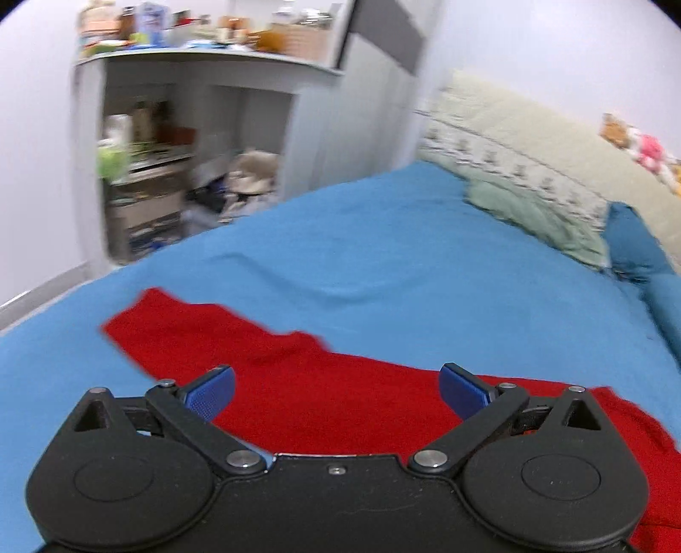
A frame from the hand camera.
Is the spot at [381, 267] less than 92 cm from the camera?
yes
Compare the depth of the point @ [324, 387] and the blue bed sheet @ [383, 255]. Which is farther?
the blue bed sheet
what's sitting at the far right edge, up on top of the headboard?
Stuffed toys, by the look of them
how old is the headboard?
Can't tell its age from a photo.
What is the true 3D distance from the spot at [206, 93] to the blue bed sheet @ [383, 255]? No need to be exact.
about 82 cm
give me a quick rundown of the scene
Bedroom view from above a bed with a blue sheet, with a red cloth laid across it in front of a black two-finger gripper. A padded cream headboard with soft toys on top is at the right, with a green cloth and blue pillows near it. At the back left there's a white shelf unit full of assorted household items, next to a grey and white cabinet.
